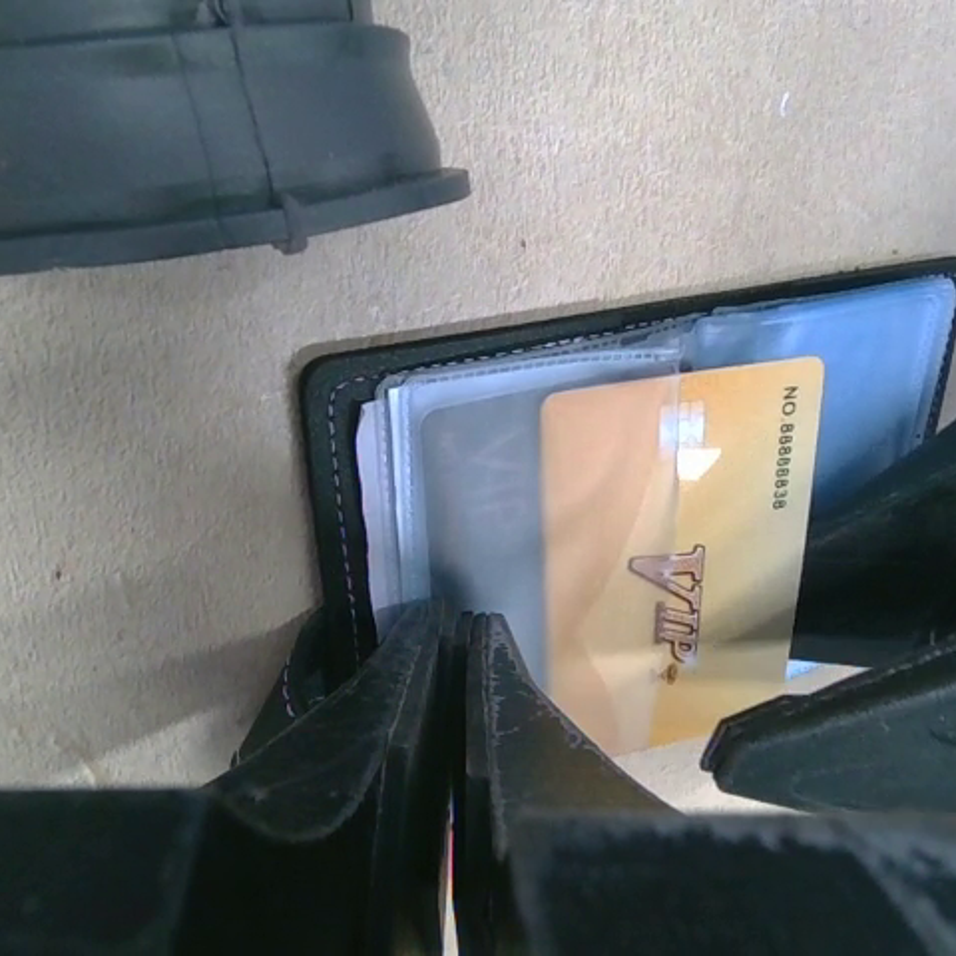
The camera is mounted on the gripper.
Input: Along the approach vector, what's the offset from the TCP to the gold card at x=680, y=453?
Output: 27 millimetres
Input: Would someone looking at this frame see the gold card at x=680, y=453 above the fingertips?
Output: yes
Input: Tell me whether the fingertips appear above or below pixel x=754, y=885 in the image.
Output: above
